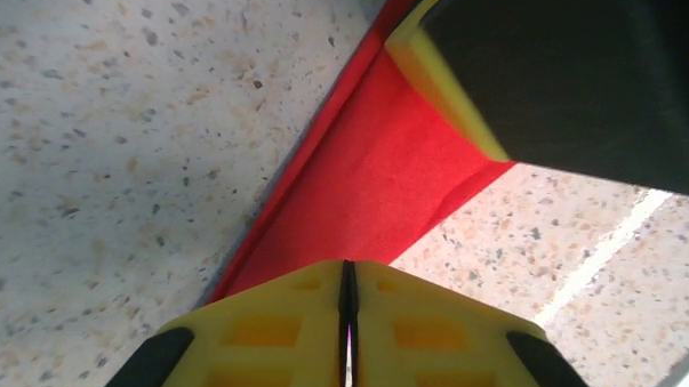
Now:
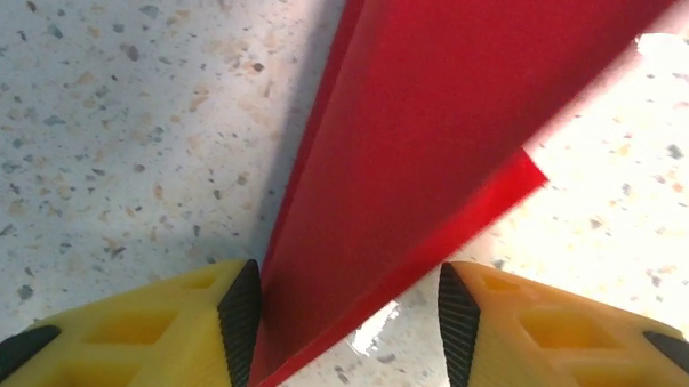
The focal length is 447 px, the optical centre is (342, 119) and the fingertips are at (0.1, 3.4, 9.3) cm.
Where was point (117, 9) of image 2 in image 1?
out of view
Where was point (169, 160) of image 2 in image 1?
[152, 140]
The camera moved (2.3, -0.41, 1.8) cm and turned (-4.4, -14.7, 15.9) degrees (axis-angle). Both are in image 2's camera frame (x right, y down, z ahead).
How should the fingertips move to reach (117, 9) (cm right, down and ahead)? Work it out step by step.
Same point in image 1: out of view, so can't triangulate
Estimated depth ≈ 9.4 cm
Right of the camera = (x - centre x) × depth / focal length = (117 - 342) × 9.4 / 447 = -4.7 cm
Down from the camera = (y - centre y) × depth / focal length = (9 - 119) × 9.4 / 447 = -2.3 cm
From the fingertips = (right, down, depth) - fingertips = (-4.7, -2.3, 9.4) - (0.1, 3.4, 9.3) = (-4.8, -5.7, 0.1) cm
Is that point where the fingertips would close? no
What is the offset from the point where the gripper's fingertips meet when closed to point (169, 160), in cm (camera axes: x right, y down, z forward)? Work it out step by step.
Same point in image 1: (152, 140)
Lens distortion: small
With the camera's turn undone = (152, 140) rotated by (4.4, 14.7, -15.9) degrees = (283, 138)
Disparity in x = 283 - 169 = 114 px
Pixels from centre = 283 - 342 = -59 px
Depth = (focal length × move right - pixels from centre × move ahead) / disparity = (447 × 2.3 - (-59) × 1.8) / 114 = (1028.1 - (-106.2)) / 114 = 1134.3 / 114 = 9.9 cm
Right of the camera = (x - centre x) × depth / focal length = (169 - 342) × 9.9 / 447 = -3.8 cm
Down from the camera = (y - centre y) × depth / focal length = (160 - 119) × 9.9 / 447 = 0.9 cm
From the fingertips = (right, down, depth) - fingertips = (-3.8, 0.9, 9.9) - (0.1, 3.4, 9.3) = (-3.9, -2.5, 0.6) cm
Is that point where the fingertips would close? no
